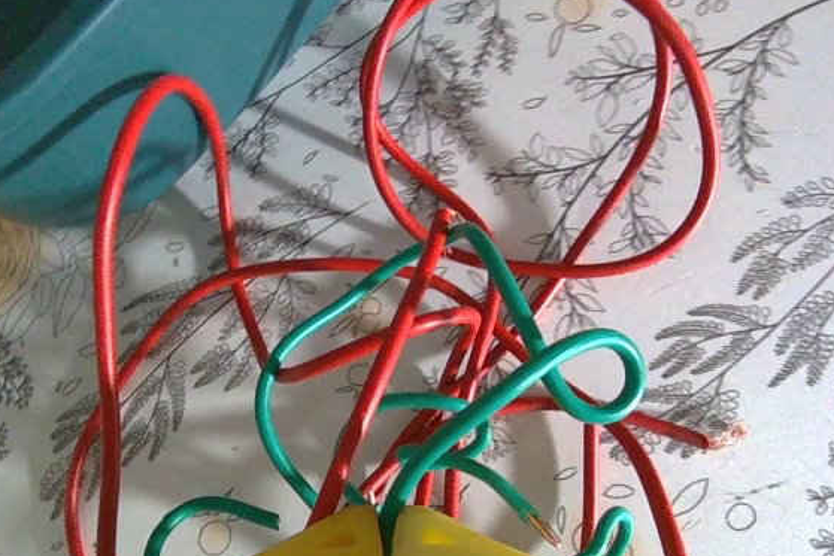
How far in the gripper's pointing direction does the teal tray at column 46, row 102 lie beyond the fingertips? 1.0 inches.
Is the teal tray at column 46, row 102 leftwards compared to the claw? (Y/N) Y.
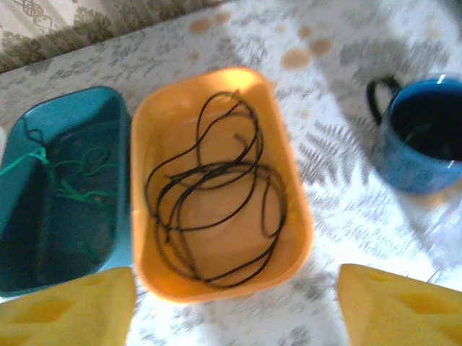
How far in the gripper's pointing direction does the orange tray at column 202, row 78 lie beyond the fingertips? 11.1 inches.
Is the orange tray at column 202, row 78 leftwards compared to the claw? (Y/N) Y.
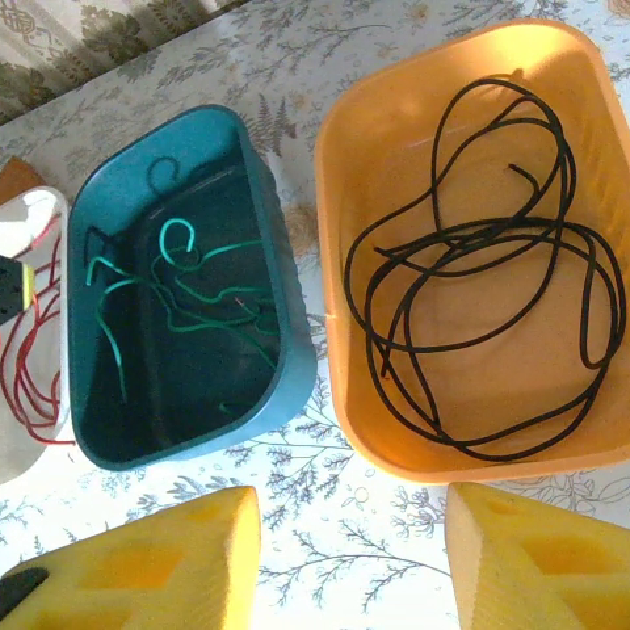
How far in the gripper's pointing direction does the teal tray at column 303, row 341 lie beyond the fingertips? 8.1 inches.
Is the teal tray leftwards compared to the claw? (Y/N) Y.
